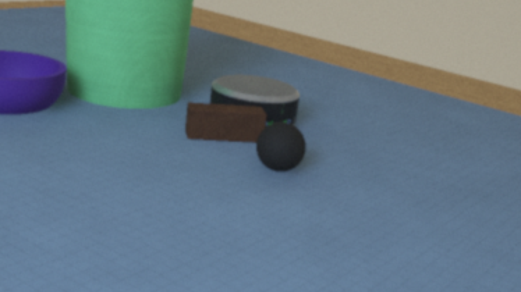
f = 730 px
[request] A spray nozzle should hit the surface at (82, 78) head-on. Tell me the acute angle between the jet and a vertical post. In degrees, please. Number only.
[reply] 87
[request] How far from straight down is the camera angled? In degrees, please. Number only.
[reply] 71
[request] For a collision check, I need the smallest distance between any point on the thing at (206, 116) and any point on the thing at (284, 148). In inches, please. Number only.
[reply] 2
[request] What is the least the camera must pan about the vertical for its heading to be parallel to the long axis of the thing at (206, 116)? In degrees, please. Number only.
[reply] 76
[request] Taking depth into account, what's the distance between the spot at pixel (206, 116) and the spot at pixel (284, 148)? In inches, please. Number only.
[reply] 4
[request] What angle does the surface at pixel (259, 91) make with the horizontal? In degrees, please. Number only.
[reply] 2
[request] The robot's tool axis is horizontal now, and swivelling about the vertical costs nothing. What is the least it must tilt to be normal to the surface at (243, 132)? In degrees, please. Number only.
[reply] 0
